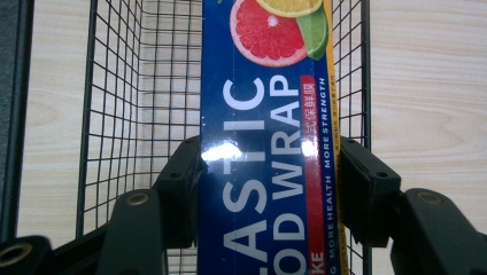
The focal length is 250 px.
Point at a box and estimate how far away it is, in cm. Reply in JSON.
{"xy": [271, 229], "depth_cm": 6.9}
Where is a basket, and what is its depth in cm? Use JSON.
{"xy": [140, 111], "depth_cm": 20.2}
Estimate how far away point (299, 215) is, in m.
0.07
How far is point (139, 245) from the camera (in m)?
0.05
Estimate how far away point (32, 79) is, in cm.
19.7
